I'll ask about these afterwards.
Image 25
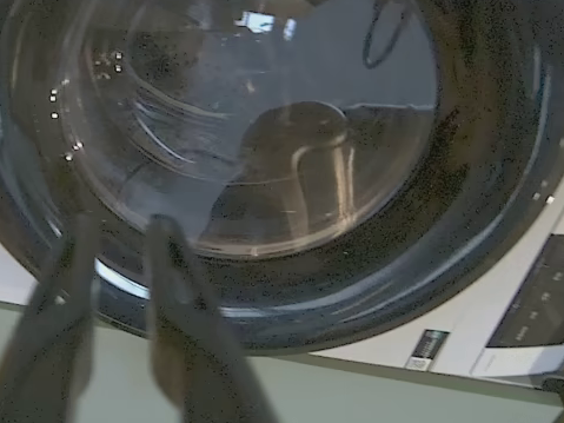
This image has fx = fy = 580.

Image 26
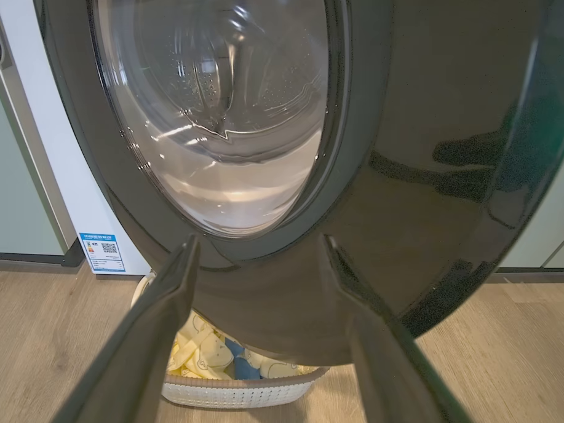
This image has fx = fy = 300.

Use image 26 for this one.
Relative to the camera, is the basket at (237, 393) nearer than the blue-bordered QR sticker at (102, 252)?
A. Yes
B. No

A

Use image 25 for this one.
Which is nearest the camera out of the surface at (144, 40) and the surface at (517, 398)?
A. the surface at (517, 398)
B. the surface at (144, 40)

B

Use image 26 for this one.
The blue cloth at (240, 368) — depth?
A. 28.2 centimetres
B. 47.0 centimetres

B

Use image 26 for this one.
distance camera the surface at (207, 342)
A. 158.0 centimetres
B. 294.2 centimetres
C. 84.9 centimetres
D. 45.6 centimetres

D

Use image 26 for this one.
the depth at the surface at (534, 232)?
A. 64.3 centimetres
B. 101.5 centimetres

A

